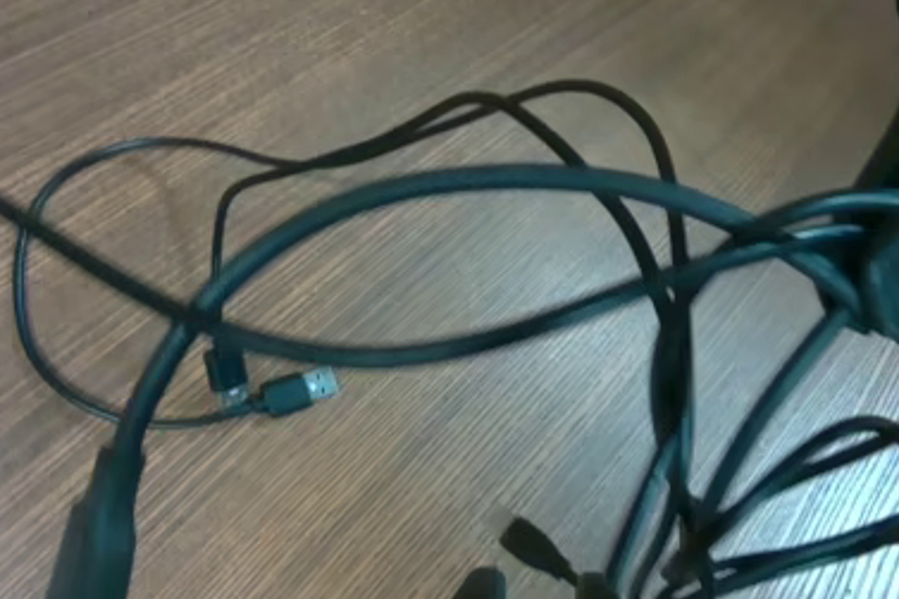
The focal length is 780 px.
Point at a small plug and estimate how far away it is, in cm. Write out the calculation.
Position in the image: (294, 390)
Edge pixels: (256, 402), (337, 382)
Apparent size = sqrt((337 - 256)^2 + (402 - 382)^2) = 83 px
True size ≈ 3.3 cm
Depth = focal length * true size / apparent size = 780 * 3.3 / 83 = 31.0 cm
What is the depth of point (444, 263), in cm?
37.0
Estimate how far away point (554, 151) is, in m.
0.420
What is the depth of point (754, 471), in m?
0.412
